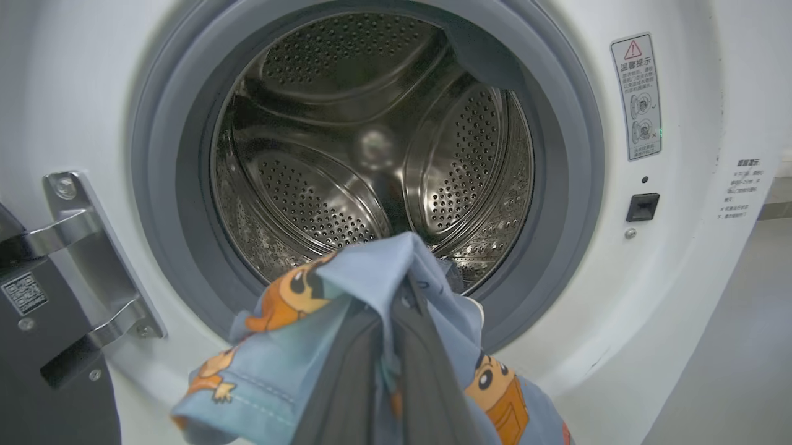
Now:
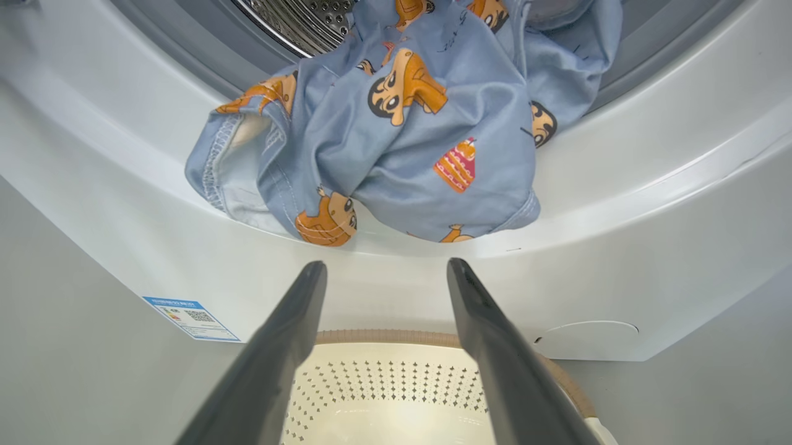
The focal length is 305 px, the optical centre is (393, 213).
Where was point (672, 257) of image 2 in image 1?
[586, 402]
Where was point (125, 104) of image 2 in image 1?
[213, 350]
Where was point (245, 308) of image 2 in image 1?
out of view
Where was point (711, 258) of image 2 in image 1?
[613, 398]
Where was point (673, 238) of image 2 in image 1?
[579, 391]
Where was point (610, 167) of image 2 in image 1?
[524, 354]
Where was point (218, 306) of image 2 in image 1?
out of view
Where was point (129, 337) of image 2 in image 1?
out of view
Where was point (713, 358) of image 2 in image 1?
out of view
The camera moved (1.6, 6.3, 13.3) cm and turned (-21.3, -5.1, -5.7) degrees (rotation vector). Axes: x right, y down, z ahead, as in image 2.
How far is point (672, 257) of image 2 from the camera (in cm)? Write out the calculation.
Same point in image 1: (586, 402)
Lens distortion: too large to triangulate
Depth ≈ 20.9 cm
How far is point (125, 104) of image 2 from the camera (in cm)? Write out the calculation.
Same point in image 1: (213, 350)
Lens distortion: too large to triangulate
Depth ≈ 17.3 cm
